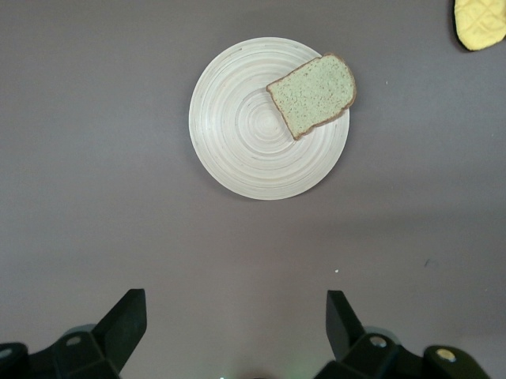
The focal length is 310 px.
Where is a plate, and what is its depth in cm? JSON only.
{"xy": [245, 145], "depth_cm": 61.2}
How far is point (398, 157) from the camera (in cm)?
61.3
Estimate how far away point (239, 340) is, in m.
0.682
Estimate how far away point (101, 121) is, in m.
0.629
